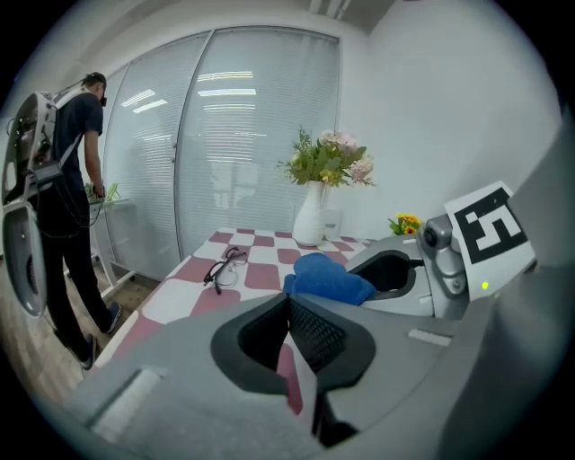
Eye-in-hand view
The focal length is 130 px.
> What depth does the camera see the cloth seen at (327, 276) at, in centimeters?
~11.3cm
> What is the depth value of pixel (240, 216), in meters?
~0.904m
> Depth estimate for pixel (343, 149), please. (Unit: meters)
~0.282m
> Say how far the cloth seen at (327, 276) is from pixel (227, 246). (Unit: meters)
~0.305m
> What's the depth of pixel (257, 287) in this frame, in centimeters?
~21.7cm
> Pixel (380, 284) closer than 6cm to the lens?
no
